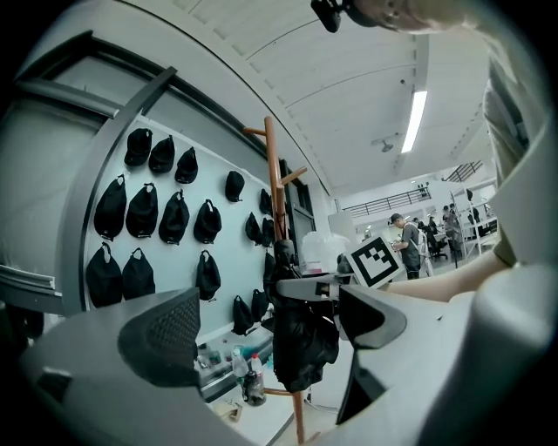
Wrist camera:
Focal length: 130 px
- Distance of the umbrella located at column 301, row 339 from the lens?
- roughly 17.1 centimetres
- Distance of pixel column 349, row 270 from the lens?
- roughly 16.5 centimetres
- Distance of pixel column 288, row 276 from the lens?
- roughly 21.6 centimetres
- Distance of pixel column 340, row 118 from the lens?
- roughly 141.5 centimetres
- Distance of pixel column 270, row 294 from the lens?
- roughly 20.3 centimetres
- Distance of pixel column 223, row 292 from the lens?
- roughly 71.7 centimetres
